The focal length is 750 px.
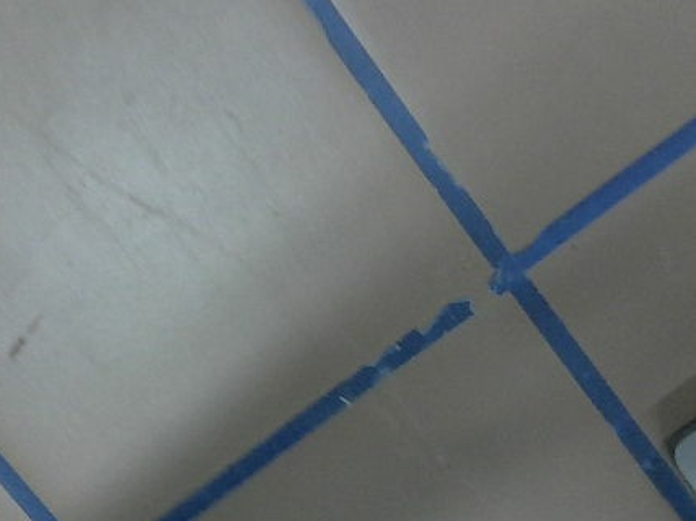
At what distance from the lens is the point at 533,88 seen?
0.318 metres

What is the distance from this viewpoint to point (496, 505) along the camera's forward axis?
338 millimetres

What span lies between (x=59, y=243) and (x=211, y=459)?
0.390ft

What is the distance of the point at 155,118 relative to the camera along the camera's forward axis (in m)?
0.327

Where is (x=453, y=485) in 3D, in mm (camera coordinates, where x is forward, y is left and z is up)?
(338, -48, -103)

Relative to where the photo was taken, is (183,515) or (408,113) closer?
(408,113)

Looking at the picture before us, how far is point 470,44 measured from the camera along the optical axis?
0.317 meters

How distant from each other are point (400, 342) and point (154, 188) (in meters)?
0.127

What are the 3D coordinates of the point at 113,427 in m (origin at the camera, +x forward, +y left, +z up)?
(0.344, 0.108, -0.077)

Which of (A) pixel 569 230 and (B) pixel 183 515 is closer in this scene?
(A) pixel 569 230

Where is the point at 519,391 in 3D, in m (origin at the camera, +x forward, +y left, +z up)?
(0.332, -0.076, -0.058)

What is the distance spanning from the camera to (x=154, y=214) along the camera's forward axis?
1.089ft

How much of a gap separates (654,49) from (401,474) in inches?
8.33

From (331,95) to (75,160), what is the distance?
0.377 ft

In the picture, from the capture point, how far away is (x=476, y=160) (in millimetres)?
322

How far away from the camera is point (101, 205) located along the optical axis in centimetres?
33.3

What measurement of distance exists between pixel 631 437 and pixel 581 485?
31 millimetres

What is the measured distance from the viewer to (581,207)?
0.322 m

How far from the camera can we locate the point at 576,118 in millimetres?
318

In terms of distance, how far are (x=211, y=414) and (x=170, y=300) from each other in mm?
55
